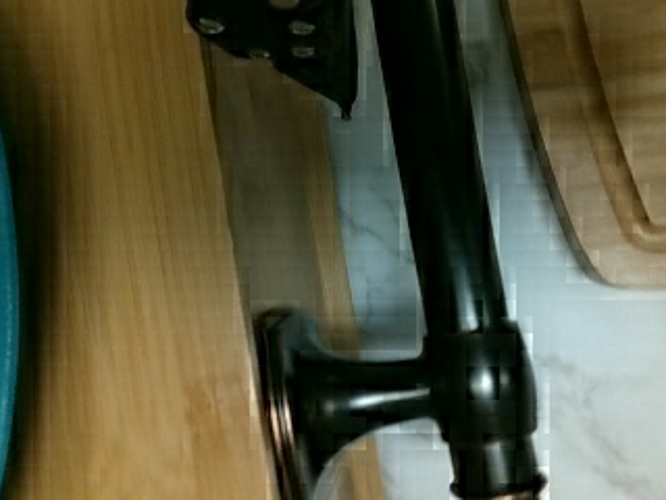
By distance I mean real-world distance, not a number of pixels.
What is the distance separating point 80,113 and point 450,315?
3.75 inches

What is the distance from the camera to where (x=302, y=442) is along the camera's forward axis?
0.481ft

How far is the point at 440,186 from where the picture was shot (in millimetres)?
164

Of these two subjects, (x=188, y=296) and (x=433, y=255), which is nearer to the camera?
(x=188, y=296)

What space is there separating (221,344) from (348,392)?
0.138 feet

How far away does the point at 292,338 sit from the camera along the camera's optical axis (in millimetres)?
156

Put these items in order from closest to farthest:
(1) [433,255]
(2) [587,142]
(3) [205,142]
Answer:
(3) [205,142]
(1) [433,255]
(2) [587,142]

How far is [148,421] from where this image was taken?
0.130 meters

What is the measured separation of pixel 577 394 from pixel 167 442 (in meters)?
0.169

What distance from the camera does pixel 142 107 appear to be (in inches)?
5.17

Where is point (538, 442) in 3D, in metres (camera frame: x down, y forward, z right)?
(0.074, 0.243, 0.079)

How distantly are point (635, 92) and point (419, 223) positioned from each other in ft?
0.370

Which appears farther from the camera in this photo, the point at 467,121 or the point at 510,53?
the point at 510,53

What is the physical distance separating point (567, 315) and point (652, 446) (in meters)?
0.058

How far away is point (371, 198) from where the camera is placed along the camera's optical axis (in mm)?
258

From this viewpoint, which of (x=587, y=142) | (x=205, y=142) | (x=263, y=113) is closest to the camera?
(x=205, y=142)

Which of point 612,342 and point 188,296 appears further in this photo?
point 612,342

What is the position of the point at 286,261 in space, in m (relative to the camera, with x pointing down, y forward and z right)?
(0.003, 0.183, -0.013)

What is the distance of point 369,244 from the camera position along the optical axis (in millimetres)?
258

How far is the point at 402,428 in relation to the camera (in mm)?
252

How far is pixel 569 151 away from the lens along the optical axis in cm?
22.6

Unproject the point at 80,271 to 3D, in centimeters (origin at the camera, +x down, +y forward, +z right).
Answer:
(0.4, 13.3, -5.0)

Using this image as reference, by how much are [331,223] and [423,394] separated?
0.103m
